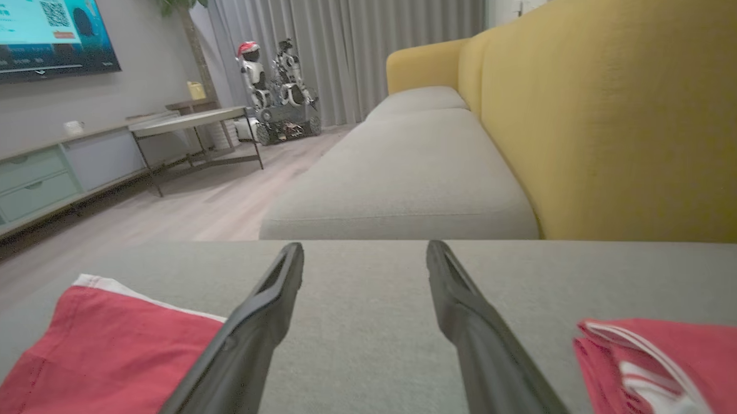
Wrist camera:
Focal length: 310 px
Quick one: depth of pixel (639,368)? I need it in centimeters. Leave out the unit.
16.9
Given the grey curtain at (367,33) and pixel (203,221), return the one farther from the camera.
grey curtain at (367,33)
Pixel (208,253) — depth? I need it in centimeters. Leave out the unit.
45.5
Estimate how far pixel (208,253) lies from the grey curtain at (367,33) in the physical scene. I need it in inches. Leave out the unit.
140.0
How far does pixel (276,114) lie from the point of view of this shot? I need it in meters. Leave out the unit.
3.310
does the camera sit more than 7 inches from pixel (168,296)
yes
